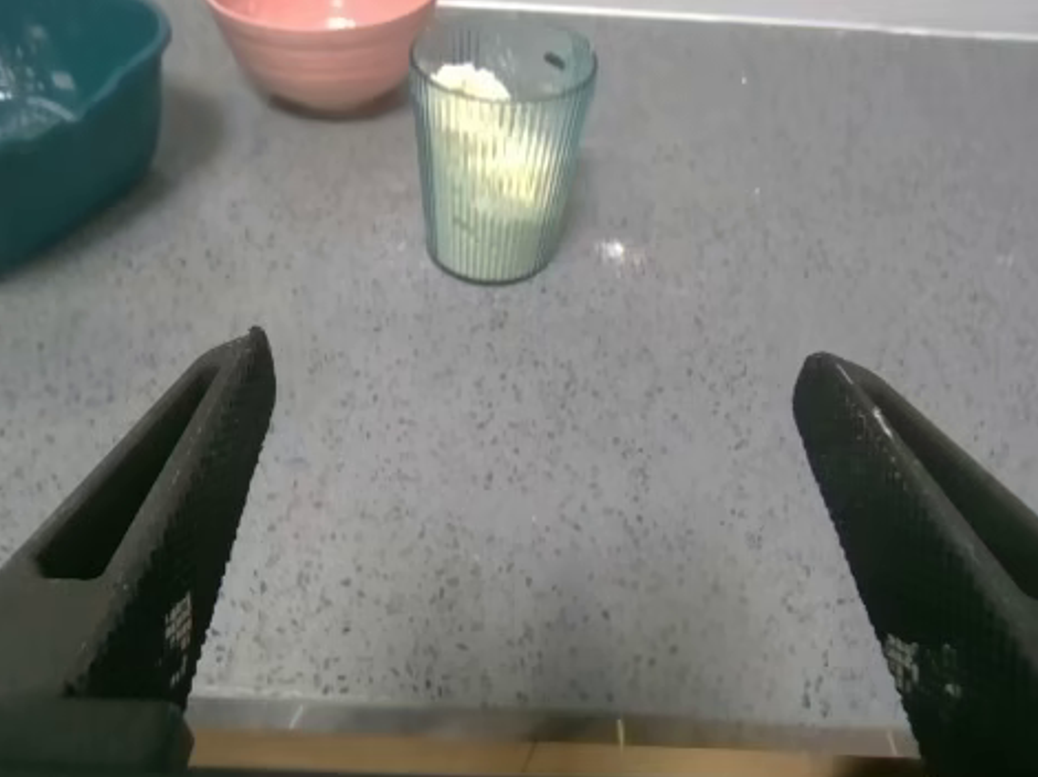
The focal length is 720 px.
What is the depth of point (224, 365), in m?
0.106
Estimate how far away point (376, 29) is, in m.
0.416
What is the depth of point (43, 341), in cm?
34.8
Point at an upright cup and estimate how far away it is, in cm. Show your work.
Pixel: (502, 148)
Edges: (418, 150), (579, 150)
Size in pixels = 579 - 418 = 161 px
Real size ~ 7.7 cm
Depth = focal length * real size / size in pixels = 720 * 7.7 / 161 = 34.4 cm
